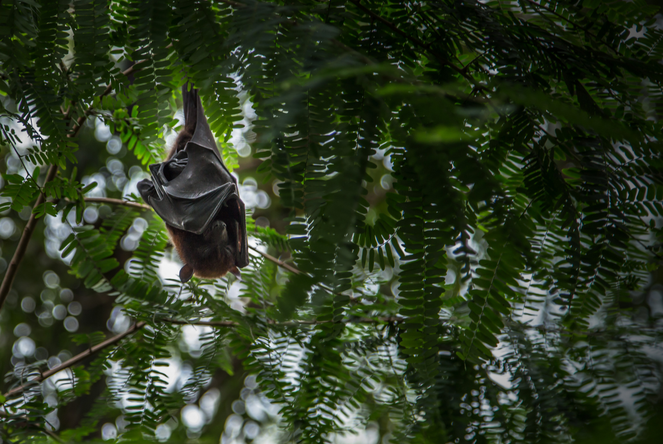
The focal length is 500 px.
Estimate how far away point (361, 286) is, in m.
0.70
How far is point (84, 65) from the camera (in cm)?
50.2
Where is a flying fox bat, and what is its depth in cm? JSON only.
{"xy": [199, 200], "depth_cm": 65.6}
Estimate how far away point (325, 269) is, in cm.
35.9
